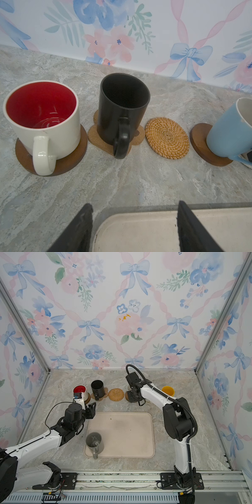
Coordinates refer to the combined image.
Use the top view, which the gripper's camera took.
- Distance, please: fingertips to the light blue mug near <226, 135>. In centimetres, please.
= 25.8
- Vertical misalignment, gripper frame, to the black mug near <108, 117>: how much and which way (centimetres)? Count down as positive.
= -0.3
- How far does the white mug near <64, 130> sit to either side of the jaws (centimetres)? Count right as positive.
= -8.4
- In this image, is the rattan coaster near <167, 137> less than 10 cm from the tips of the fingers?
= no
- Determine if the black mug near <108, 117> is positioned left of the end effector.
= yes
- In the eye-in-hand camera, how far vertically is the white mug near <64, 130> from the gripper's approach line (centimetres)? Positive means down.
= -0.6
